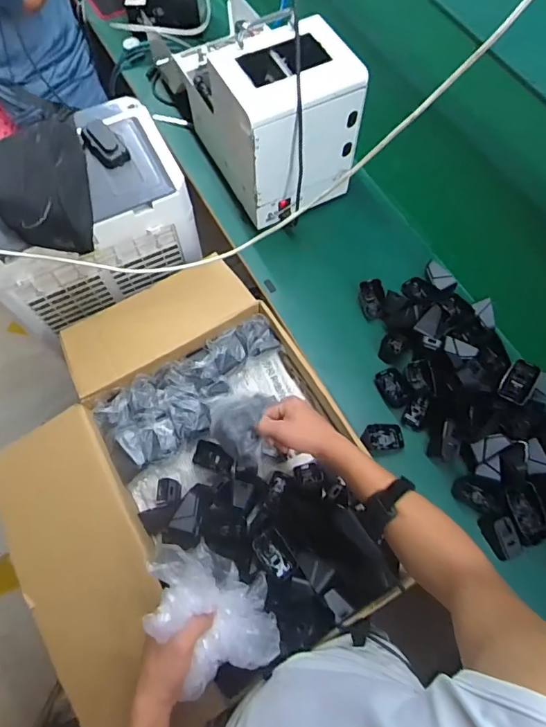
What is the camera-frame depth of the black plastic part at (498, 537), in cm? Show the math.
Edge pixels: (487, 514), (510, 559)
Actual span across the line of sight ≈ 8.6 cm
Apparent span = √((510 − 487)² + (559 − 514)²) = 51 px
Focal length ≈ 470 px
Distance from the camera = focal length × actual span ÷ apparent span = 470 × 8.6 ÷ 51 = 79.3 cm
